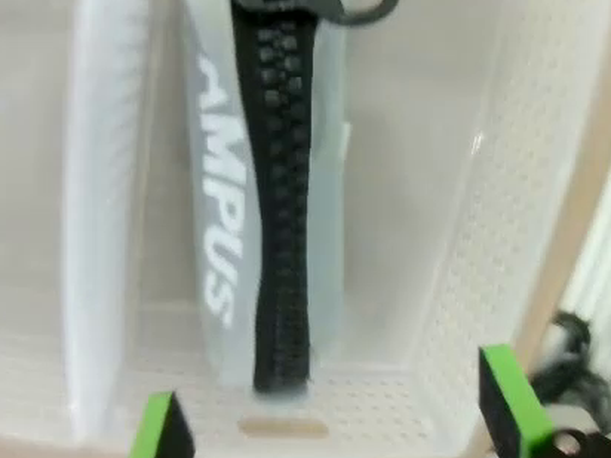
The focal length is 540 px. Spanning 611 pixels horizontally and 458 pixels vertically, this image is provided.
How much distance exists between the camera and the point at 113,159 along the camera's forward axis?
0.23m

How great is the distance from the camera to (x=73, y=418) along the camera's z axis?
24.5cm

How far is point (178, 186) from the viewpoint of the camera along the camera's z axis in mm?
281

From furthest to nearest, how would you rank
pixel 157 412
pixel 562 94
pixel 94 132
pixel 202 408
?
pixel 202 408
pixel 562 94
pixel 94 132
pixel 157 412

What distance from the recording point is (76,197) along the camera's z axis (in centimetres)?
20.1

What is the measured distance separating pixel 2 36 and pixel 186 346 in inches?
8.14

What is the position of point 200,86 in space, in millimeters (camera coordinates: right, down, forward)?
(-49, -66, 243)

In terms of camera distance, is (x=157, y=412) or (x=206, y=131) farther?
(x=206, y=131)

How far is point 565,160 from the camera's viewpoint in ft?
0.75

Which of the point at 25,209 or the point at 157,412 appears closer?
the point at 157,412

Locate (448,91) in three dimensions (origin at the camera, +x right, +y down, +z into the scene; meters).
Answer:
(0.079, -0.076, 0.284)

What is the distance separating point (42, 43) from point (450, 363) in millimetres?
289

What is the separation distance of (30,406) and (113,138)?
0.502 ft

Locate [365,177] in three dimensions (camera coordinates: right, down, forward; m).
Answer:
(0.033, -0.029, 0.296)

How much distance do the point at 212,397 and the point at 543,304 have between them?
0.23 meters

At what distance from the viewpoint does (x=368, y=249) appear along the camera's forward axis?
1.027 ft

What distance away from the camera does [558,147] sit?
0.23m

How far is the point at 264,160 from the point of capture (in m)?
0.18

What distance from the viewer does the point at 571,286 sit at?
518mm

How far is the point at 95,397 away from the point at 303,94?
0.580 feet

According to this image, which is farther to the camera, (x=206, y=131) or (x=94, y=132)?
(x=206, y=131)

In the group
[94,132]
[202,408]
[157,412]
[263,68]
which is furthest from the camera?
[202,408]

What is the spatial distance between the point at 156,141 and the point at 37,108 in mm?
67
